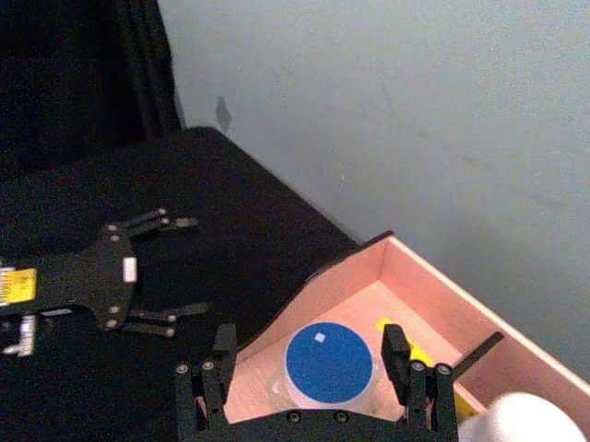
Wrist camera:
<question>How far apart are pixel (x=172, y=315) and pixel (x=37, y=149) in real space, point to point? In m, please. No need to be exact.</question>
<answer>0.69 meters.</answer>
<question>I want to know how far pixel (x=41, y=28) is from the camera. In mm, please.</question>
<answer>665 millimeters.</answer>
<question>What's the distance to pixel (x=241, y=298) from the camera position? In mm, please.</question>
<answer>426 millimeters.</answer>
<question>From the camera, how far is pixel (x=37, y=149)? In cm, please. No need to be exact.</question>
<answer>76 centimeters.</answer>
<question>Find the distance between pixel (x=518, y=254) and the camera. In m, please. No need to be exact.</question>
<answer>0.31 meters.</answer>
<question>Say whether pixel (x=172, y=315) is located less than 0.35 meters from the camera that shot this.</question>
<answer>Yes.</answer>
